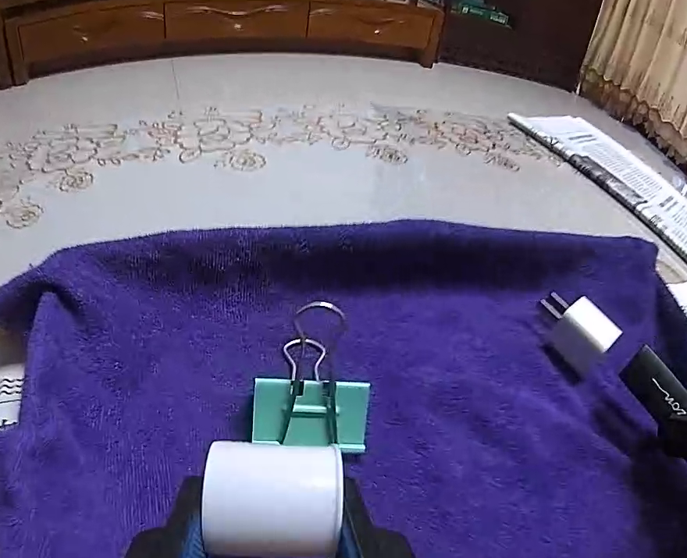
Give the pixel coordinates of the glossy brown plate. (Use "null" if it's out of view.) null
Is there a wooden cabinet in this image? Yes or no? Yes
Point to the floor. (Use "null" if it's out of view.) (275,140)
